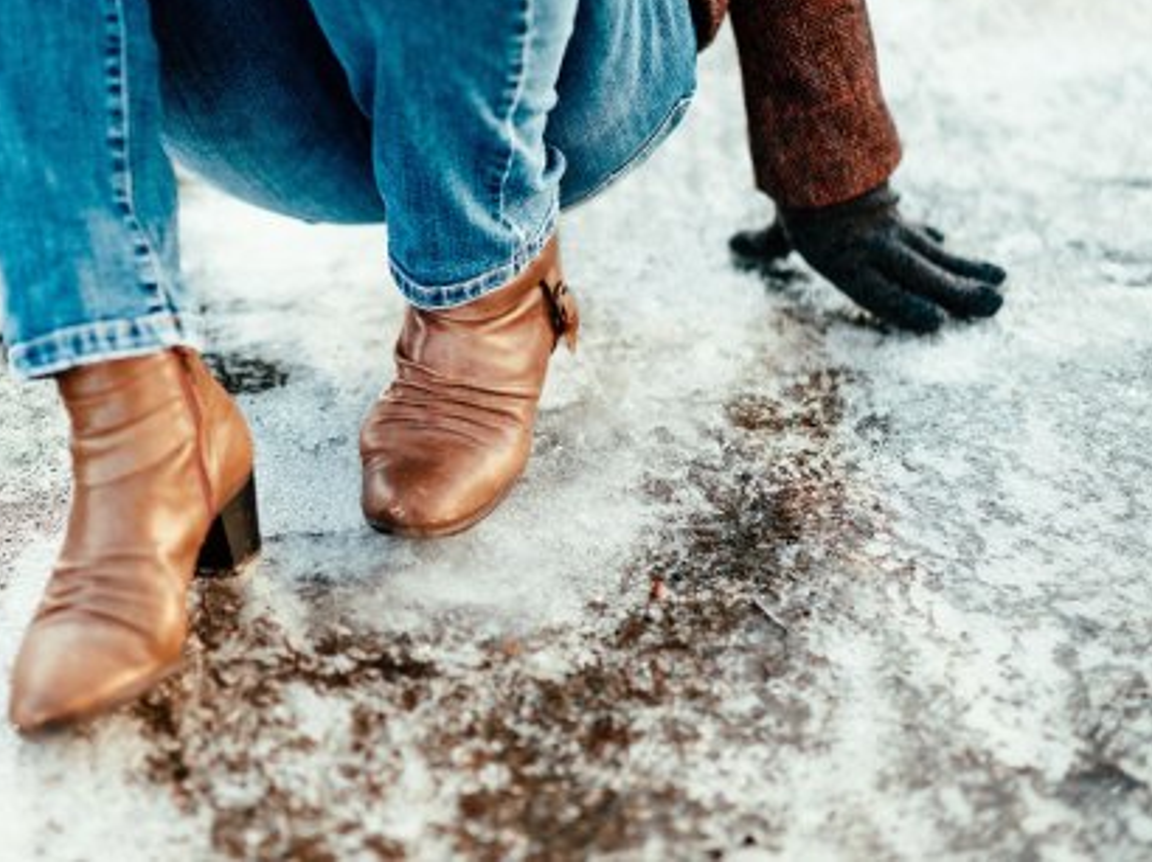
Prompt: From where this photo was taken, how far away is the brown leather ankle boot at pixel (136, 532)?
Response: The camera is 52.8 inches from the brown leather ankle boot at pixel (136, 532).

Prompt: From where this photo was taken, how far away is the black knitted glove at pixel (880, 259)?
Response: The camera is 65.2 inches from the black knitted glove at pixel (880, 259).

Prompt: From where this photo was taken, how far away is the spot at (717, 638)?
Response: The camera is 56.3 inches from the spot at (717, 638).

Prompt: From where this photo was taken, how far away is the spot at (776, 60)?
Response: The camera is 60.8 inches from the spot at (776, 60).

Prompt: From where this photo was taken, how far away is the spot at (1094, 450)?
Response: The camera is 62.4 inches from the spot at (1094, 450).

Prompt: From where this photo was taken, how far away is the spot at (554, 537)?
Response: The camera is 59.3 inches from the spot at (554, 537).

